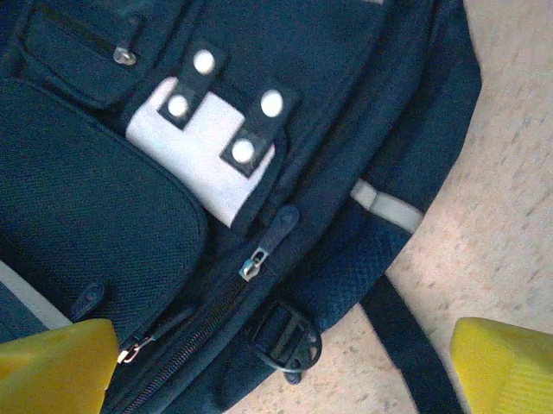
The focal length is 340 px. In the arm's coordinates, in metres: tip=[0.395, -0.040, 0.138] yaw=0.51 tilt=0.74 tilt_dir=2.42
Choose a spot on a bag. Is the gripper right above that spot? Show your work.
Bag: pixel (95, 224)
Where the gripper would land: (334, 313)
Offset right in the picture ≈ -0.138 m
Offset up in the picture ≈ 0.052 m
Picture right, in the arm's axes = (cos(yaw), sin(yaw)) = (cos(0.51), sin(0.51)) = (0.873, 0.488)
Picture up, in the arm's axes = (-sin(yaw), cos(yaw)) = (-0.488, 0.873)
Move = offset right × picture right + offset up × picture up = -0.138 × (0.873, 0.488) + 0.052 × (-0.488, 0.873) = (-0.146, -0.022) m
New position = tip + move = (0.395, -0.040) + (-0.146, -0.022) = (0.249, -0.062) m
Distance to move = √((-0.146)² + (-0.022)²) = 0.148 m
Lined up (within 0.02 m)? 0.148 ≥ 0.02, so no
